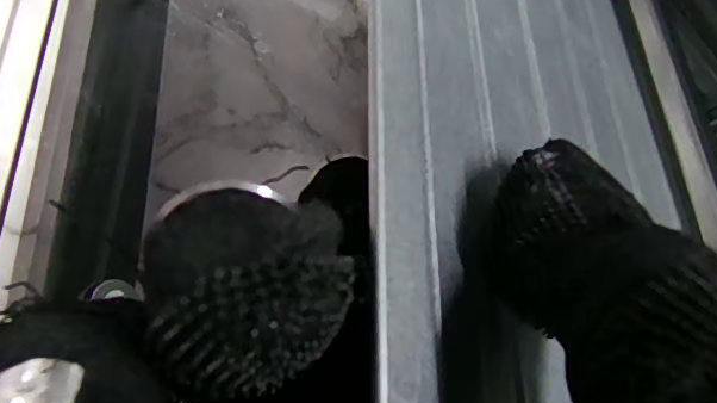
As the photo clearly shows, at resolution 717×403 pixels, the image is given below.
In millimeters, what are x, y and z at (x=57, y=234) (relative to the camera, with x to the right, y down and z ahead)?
(-61, 7, 136)

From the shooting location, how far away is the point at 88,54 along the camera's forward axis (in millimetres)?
158

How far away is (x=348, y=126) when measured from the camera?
0.840 feet

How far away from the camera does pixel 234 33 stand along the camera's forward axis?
0.755 ft

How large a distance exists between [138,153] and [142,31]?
0.120 feet

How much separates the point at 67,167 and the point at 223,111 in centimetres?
7.4

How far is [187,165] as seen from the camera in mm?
194

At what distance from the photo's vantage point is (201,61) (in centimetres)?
21.4

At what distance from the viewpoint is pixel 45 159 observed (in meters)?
0.164

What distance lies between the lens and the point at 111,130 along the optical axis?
15.3 cm

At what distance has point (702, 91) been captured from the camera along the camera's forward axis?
1.096 feet

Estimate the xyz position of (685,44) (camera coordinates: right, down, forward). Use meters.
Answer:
(0.154, -0.074, 0.301)

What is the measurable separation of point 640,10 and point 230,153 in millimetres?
156

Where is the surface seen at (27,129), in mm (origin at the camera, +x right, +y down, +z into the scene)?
(-81, -18, 164)

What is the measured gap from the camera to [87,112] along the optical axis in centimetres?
15.2
